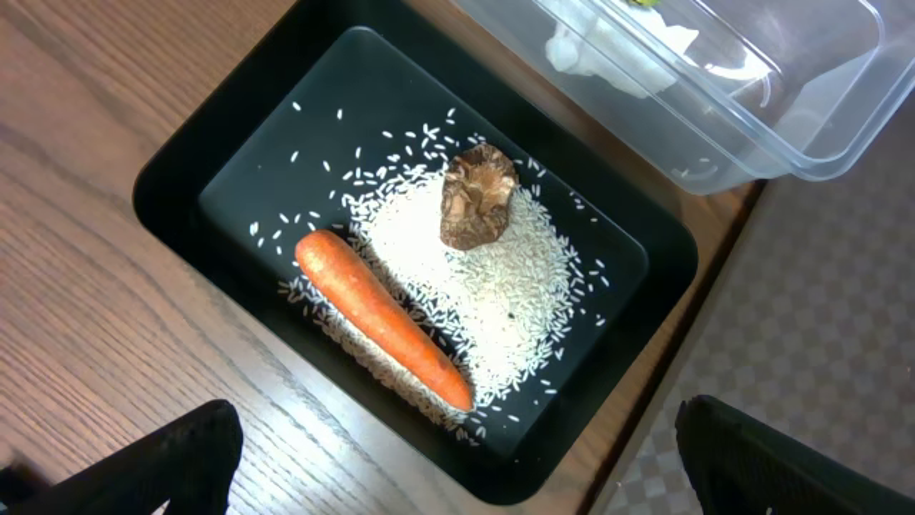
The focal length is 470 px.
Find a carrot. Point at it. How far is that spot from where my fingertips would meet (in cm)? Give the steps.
Where the fingertips would meet: at (455, 422), depth ≈ 9.5 cm
Carrot: at (335, 269), depth ≈ 25.3 cm
Forward = object depth - fingertip depth = 25.3 - 9.5 = 15.8 cm
Right of the fingertips ≈ -6.7 cm
Down from the fingertips ≈ -2.8 cm
Distance = sqrt(forward^2 + right^2 + down^2) = sqrt(15.8^2 + (-6.7)^2 + (-2.8)^2) = 17.4 cm
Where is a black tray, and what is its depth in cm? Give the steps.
Position in the image: (220, 180)
Edge pixels: (229, 79), (611, 387)
Size in pixels = sqrt((611 - 229)^2 + (387 - 79)^2) = 491 px
True size ≈ 27.2 cm
Distance = focal length * true size / size in pixels = 470 * 27.2 / 491 = 26.0 cm
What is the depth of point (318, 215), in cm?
28.5
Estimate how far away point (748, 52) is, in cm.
30.1
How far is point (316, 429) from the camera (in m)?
0.277
